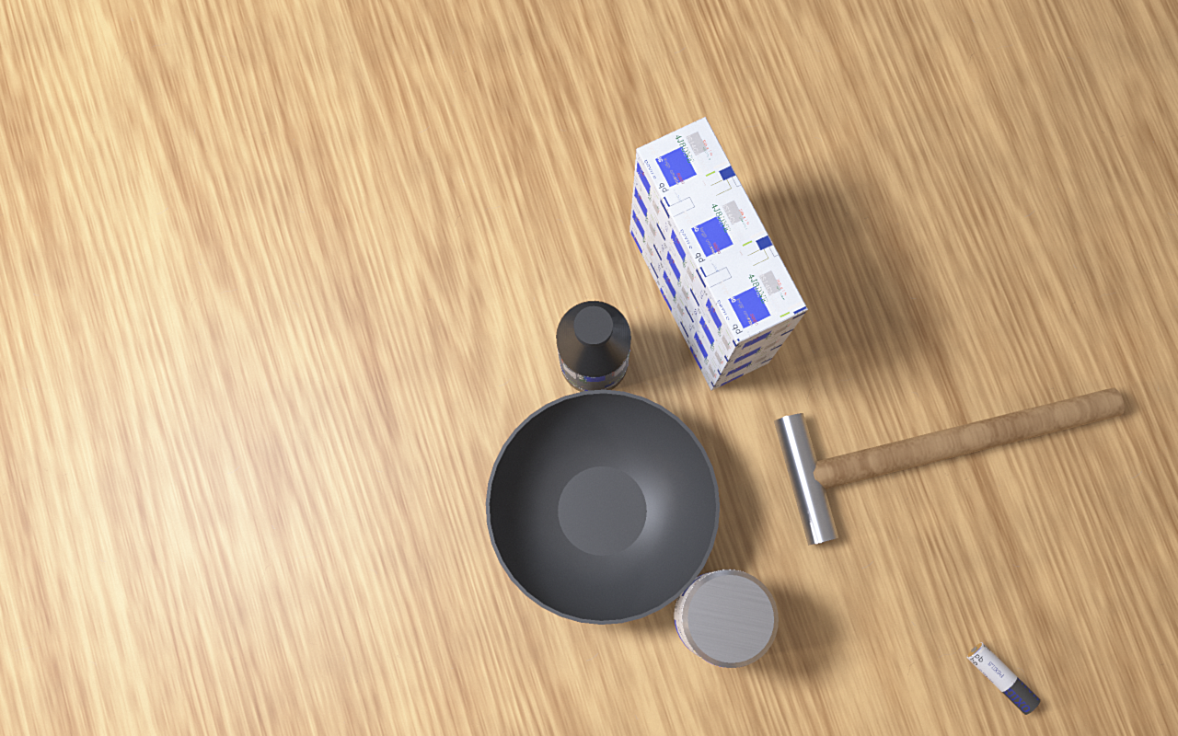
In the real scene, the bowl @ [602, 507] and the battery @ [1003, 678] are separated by 14.2 inches, point to point.
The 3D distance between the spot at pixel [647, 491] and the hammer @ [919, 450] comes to 9.2 inches.
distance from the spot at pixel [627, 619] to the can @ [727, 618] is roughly 3.4 inches
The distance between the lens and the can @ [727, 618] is 37.1 inches.
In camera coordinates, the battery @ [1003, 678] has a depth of 40.3 inches.
